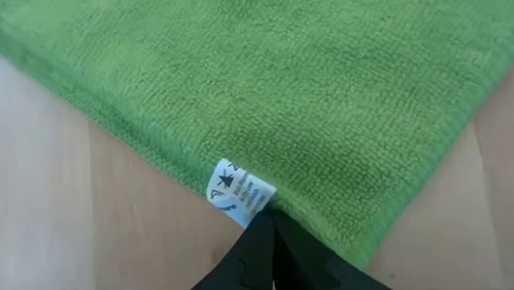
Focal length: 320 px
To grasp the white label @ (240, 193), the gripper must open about 0.8 inches.
